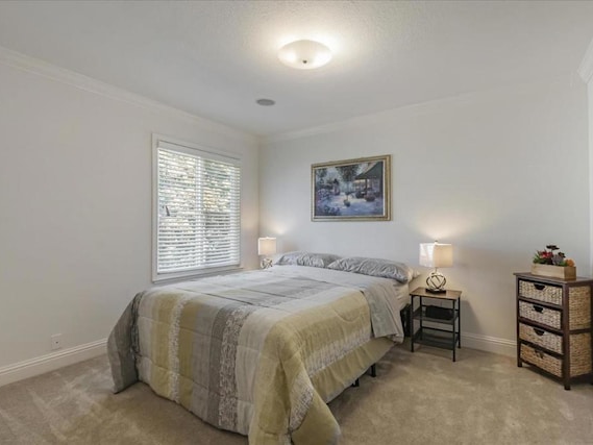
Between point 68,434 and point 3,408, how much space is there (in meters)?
0.71

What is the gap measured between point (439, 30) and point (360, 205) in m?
2.17

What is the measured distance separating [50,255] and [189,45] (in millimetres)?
2161

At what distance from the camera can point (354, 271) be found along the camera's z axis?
136 inches

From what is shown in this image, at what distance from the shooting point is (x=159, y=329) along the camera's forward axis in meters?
2.34

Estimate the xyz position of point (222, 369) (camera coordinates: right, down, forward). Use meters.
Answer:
(-0.44, 0.88, 1.92)

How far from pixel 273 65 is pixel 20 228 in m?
2.50

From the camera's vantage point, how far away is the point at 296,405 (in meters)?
1.58

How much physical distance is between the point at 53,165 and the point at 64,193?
255mm

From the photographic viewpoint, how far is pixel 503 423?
1.94 meters

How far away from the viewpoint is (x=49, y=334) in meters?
2.87

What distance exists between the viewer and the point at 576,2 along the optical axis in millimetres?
1888

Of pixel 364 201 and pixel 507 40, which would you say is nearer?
pixel 507 40

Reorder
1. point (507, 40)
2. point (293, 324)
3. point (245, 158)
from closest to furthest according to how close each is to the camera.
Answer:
1. point (293, 324)
2. point (507, 40)
3. point (245, 158)

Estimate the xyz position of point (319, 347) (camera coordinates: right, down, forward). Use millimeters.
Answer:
(143, 765, 1939)

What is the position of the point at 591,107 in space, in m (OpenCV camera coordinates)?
(2.46, -0.96, 2.55)

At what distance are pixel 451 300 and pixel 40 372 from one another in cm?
377

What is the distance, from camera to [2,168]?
8.63ft

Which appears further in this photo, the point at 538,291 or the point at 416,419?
the point at 538,291

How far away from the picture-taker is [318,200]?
442 cm

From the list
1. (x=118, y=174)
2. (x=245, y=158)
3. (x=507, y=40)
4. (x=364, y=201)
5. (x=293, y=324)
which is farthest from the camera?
(x=245, y=158)

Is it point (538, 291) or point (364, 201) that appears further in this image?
point (364, 201)

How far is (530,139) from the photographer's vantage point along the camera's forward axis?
9.67 feet
